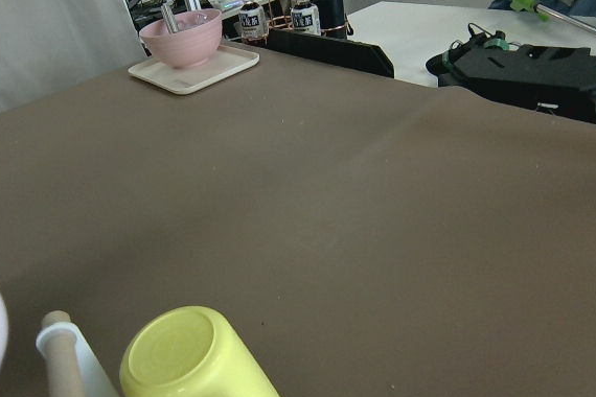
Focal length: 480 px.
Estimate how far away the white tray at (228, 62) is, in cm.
110.6
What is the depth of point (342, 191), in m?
0.595
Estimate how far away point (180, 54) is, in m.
1.108
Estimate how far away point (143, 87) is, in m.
1.101
